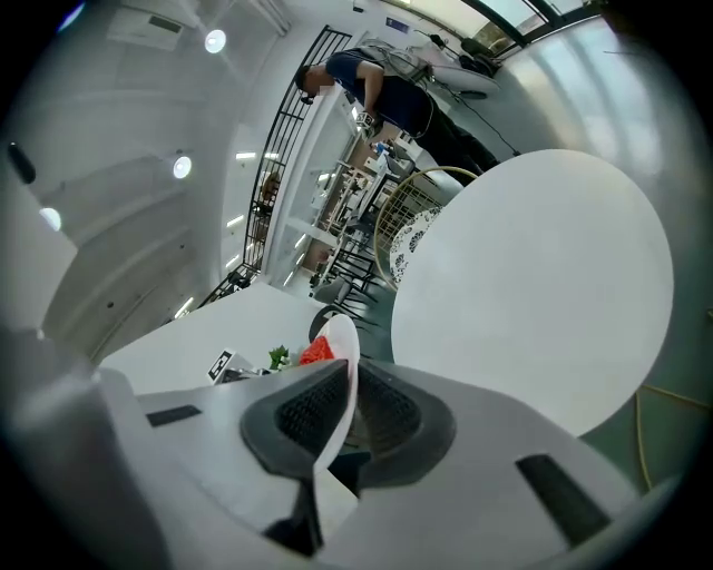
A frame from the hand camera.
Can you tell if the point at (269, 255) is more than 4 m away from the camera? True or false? True.
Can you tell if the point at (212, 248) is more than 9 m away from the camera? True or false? False.
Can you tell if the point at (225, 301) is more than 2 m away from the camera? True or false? True.
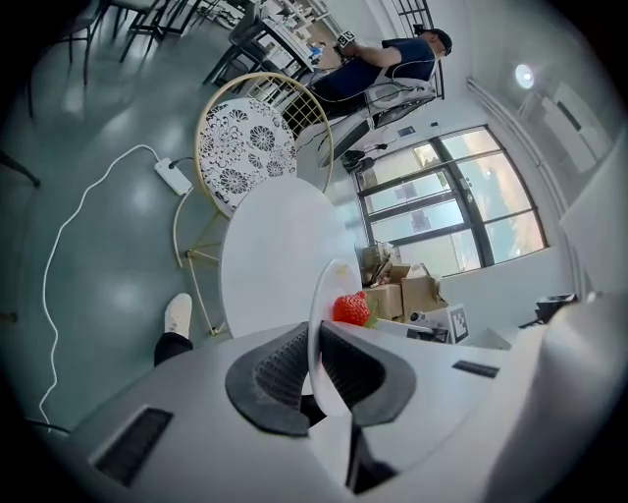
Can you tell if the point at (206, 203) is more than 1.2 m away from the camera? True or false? False.
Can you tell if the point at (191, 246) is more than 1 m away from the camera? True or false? False.
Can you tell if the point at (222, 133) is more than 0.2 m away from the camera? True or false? True.
